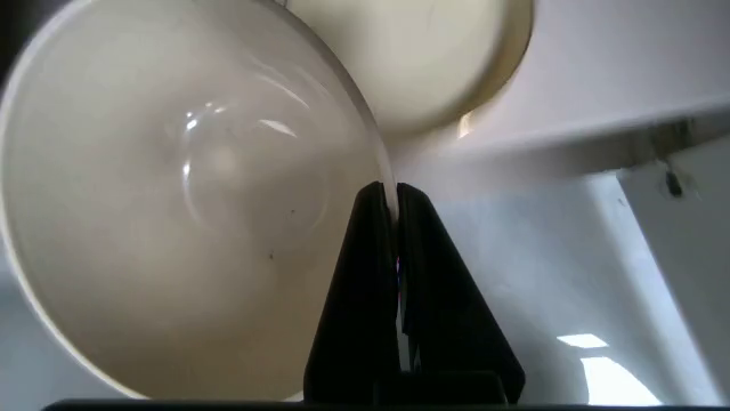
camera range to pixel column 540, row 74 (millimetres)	201
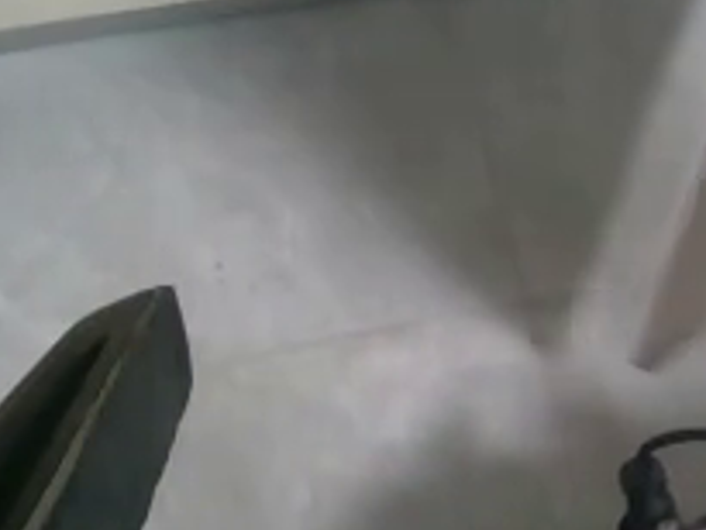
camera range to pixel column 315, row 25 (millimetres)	914
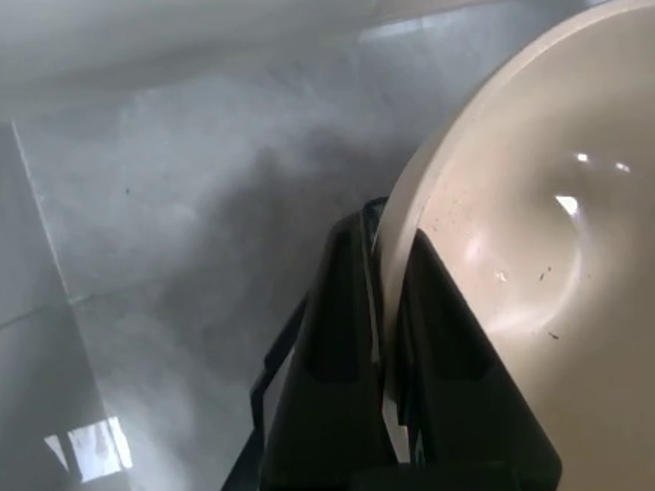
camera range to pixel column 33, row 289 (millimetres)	598
